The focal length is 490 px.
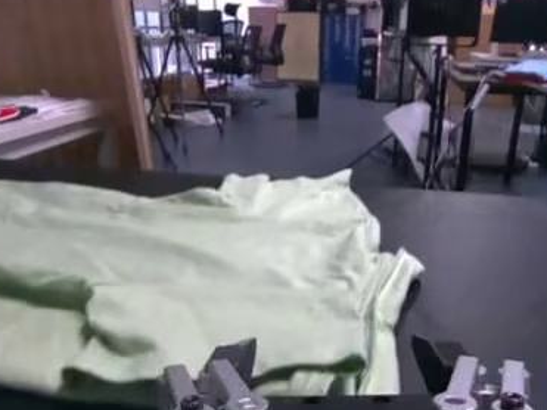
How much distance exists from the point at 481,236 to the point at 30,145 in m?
0.92

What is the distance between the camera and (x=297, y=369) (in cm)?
27.1

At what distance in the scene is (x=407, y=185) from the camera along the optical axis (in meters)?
3.11

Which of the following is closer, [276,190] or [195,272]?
[195,272]

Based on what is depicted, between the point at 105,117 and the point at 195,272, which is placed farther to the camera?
the point at 105,117

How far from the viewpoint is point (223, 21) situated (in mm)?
6437

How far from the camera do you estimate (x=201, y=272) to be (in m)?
0.39

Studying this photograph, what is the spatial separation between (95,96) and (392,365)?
1510 millimetres

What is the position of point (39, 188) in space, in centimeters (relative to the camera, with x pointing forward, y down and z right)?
(58.0, -1.8, -26.8)

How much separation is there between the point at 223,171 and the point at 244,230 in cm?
310.6

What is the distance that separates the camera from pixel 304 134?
4572mm

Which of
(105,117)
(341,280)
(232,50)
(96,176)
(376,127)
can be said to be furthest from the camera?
(232,50)

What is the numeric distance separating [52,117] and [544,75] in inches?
57.48

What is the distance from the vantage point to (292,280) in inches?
14.53

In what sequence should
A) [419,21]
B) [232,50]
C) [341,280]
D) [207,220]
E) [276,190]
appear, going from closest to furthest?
[341,280], [207,220], [276,190], [419,21], [232,50]

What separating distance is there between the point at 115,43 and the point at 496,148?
3343 millimetres

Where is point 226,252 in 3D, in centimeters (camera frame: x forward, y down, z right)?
(41.7, 4.1, -3.9)

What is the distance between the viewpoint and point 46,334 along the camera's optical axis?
323mm

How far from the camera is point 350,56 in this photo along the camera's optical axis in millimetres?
7536

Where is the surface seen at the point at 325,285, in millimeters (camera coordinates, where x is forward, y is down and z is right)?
(358, 60, 39)

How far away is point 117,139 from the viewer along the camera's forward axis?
4.357 ft

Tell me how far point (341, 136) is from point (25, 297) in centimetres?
425.7

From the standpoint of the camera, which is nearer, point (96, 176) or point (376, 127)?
point (96, 176)
